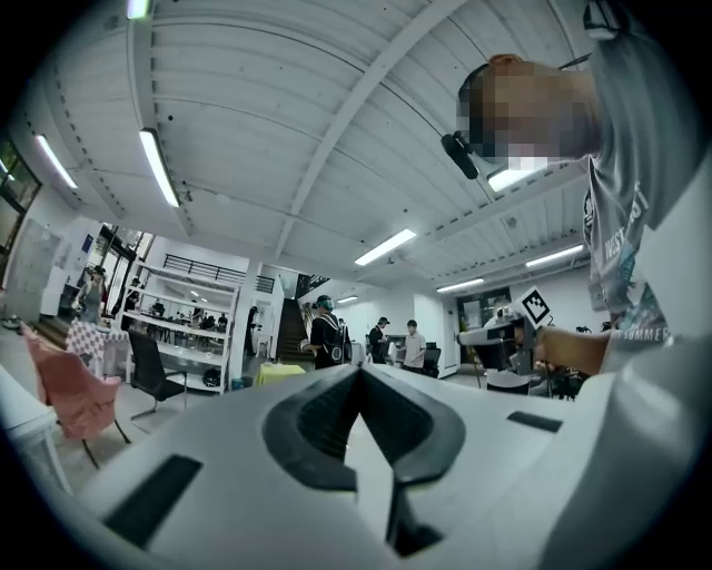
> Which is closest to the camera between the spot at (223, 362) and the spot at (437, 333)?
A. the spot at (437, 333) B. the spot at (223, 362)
B. the spot at (223, 362)
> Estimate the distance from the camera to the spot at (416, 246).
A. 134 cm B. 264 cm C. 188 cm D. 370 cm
B. 264 cm
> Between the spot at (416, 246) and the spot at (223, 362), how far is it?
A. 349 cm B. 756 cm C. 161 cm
A. 349 cm
